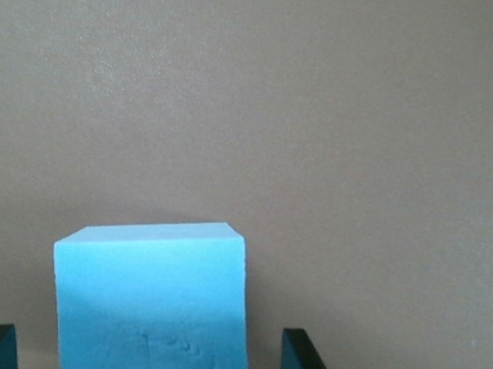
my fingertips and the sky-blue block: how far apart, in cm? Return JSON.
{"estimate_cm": 2.5}

